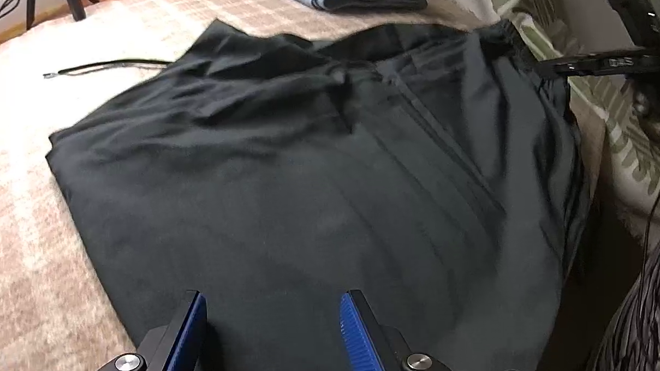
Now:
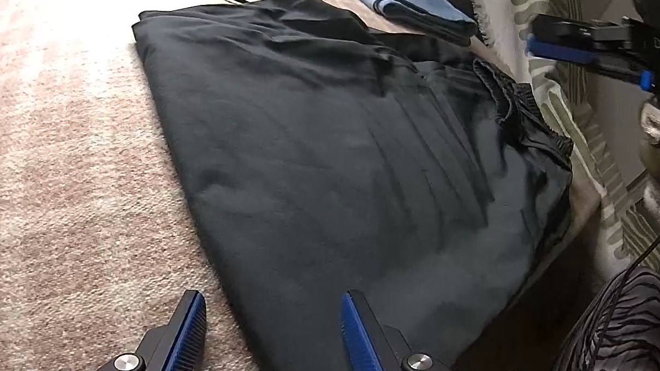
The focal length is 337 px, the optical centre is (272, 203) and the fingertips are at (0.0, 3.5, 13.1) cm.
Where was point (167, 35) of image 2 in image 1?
[81, 164]
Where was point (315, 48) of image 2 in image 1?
[254, 106]
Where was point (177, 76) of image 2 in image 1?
[102, 227]
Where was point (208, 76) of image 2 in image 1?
[138, 205]
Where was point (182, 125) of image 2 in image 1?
[121, 299]
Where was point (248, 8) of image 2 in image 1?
[166, 77]
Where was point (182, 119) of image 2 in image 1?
[120, 289]
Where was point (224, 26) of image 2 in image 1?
[141, 122]
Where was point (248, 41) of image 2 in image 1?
[174, 130]
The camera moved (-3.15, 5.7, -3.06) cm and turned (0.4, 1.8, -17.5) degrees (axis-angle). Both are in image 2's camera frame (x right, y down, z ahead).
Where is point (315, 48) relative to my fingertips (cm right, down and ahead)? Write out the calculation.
Match in image 1: (254, 106)
Lens distortion: too large to triangulate
Depth ≈ 23.7 cm
Right of the camera ≈ 3.3 cm
Down from the camera ≈ -11.8 cm
From the fingertips = (right, down, depth) − fingertips = (3.3, -11.8, 23.7) − (0.0, 3.5, 13.1) = (3.3, -15.3, 10.6) cm
Between the fingers? no
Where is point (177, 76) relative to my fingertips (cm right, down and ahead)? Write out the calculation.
Match in image 1: (102, 227)
Lens distortion: too large to triangulate
Depth ≈ 17.8 cm
Right of the camera ≈ -5.5 cm
Down from the camera ≈ -7.3 cm
From the fingertips = (right, down, depth) − fingertips = (-5.5, -7.3, 17.8) − (0.0, 3.5, 13.1) = (-5.5, -10.8, 4.7) cm
Between the fingers? no
